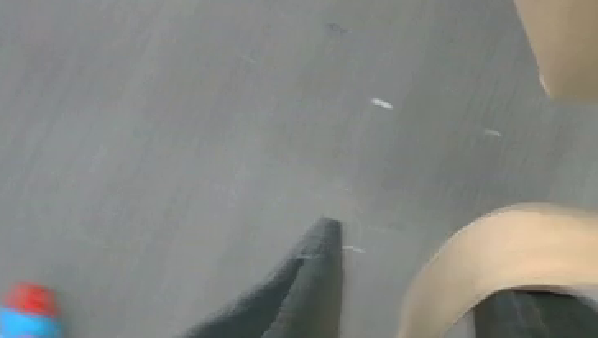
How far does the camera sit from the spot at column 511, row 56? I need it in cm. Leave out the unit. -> 37.6
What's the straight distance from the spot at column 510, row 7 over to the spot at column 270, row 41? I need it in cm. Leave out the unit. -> 13.9
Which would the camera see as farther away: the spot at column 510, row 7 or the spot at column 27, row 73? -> spot at column 27, row 73
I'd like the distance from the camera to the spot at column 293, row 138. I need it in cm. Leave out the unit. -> 40.0
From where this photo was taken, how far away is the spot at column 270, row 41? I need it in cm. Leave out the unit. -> 41.9
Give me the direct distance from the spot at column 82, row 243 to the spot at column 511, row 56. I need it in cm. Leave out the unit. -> 25.7
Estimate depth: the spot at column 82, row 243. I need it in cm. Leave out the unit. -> 41.8
